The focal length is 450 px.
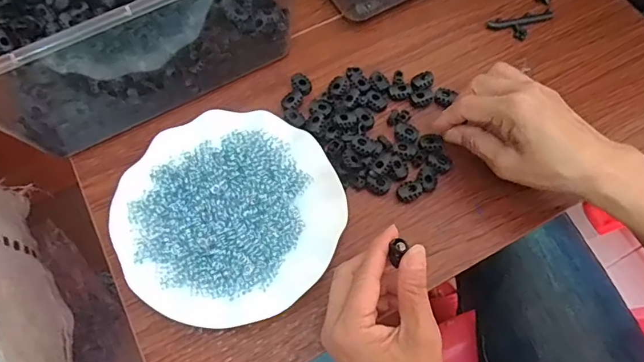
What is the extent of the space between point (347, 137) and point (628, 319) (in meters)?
0.368

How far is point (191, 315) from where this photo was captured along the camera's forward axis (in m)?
0.342

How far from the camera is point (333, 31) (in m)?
0.477

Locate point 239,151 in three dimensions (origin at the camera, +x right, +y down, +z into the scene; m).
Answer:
(-0.072, -0.026, 0.396)

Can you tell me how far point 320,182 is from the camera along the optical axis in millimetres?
383

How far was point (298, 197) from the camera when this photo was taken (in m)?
0.384

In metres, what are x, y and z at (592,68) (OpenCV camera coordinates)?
(0.271, -0.112, 0.455)

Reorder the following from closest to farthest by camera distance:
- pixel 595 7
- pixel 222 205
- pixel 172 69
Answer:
1. pixel 222 205
2. pixel 172 69
3. pixel 595 7

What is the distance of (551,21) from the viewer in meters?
0.469

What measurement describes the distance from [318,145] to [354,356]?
178mm

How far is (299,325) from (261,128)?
0.172m

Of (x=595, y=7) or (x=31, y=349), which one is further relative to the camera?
(x=595, y=7)

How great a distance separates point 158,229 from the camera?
14.58 inches

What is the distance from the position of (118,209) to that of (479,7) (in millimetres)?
414

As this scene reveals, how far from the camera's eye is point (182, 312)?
0.343 m

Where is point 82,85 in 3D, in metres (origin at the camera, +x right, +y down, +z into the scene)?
(-0.211, -0.084, 0.398)

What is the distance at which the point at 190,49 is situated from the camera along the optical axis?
1.304 feet

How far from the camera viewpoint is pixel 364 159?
15.98 inches

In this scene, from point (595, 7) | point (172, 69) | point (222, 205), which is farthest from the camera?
point (595, 7)

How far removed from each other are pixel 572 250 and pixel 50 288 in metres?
0.590

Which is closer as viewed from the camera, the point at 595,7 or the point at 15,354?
the point at 15,354

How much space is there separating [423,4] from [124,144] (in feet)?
1.131

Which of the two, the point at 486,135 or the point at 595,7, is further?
the point at 595,7
